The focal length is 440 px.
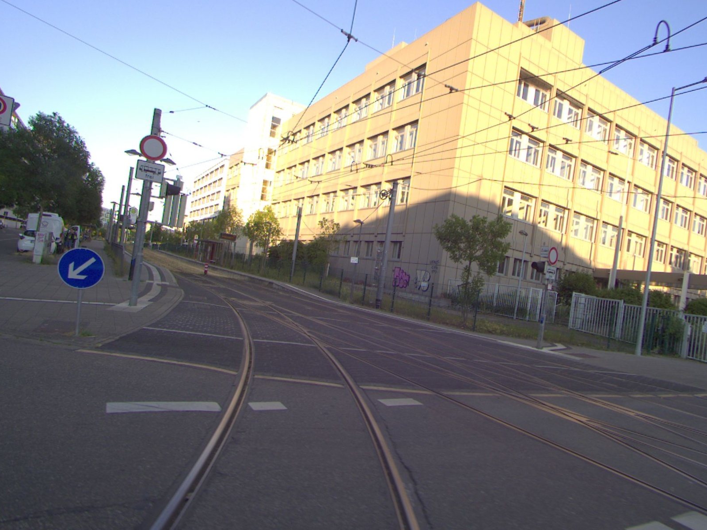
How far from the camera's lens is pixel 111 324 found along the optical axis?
8461mm

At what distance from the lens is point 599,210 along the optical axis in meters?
41.0

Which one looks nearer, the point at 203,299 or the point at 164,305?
the point at 164,305

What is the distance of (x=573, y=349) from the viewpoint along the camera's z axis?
16427 mm

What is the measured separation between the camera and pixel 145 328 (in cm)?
833

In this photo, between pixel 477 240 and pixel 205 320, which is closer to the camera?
pixel 205 320

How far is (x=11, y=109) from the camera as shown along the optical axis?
9.64 metres

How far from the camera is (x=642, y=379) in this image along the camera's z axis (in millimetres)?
11220

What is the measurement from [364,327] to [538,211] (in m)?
27.3

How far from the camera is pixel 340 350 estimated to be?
9.24m

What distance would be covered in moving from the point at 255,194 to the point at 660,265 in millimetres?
53038

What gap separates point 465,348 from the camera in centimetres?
1253

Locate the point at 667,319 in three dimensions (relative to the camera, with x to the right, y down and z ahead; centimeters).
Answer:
(1420, 239, 1899)

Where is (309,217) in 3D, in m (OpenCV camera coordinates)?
(-5.35, -5.59, 54.15)

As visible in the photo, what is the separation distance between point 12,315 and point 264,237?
36.3m

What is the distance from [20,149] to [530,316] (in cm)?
2876

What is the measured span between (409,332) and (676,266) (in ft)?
171

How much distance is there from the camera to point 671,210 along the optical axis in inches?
1900

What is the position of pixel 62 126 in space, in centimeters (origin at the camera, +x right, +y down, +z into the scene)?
(-1574, -722, 2464)

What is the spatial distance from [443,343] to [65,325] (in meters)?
9.43

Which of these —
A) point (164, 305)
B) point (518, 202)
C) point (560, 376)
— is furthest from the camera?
point (518, 202)

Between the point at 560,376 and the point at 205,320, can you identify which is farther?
the point at 205,320

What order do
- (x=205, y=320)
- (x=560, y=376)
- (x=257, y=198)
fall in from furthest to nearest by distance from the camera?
(x=257, y=198) > (x=205, y=320) > (x=560, y=376)
